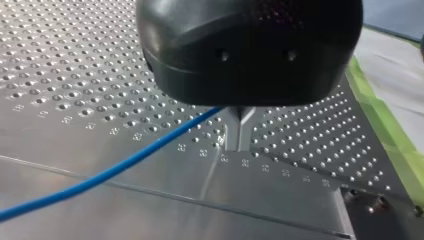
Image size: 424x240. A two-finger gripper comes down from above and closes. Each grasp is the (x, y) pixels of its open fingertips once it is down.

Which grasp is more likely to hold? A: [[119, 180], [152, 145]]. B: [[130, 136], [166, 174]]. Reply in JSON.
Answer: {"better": "B", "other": "slips"}

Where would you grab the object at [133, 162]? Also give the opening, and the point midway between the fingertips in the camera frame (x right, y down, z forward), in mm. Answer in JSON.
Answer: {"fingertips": [[140, 140], [165, 163]], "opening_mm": 32, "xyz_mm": [-53, 19, 256]}

